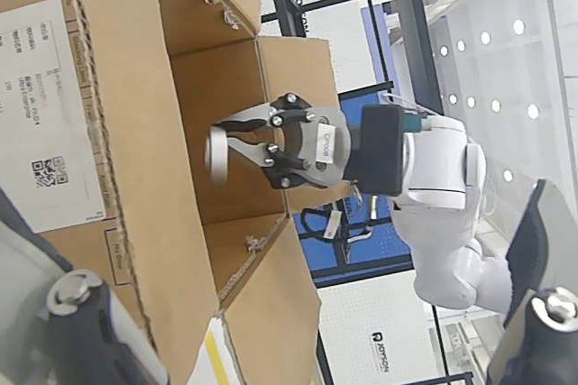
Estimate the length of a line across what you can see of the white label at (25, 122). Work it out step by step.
Physical size ≈ 12.7 cm
Edge pixels: (2, 12), (48, 229)
Size in the image = √((48 - 2)² + (229 - 12)²) = 222 px
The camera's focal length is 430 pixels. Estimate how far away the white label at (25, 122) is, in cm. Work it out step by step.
Distance = focal length · physical size / size in the image = 430 · 12.7 / 222 = 24.6 cm
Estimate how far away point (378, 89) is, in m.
3.195
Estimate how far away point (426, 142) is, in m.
0.464
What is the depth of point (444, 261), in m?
0.524
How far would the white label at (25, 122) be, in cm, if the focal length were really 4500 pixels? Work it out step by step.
Distance = focal length · physical size / size in the image = 4500 · 12.7 / 222 = 257.4 cm
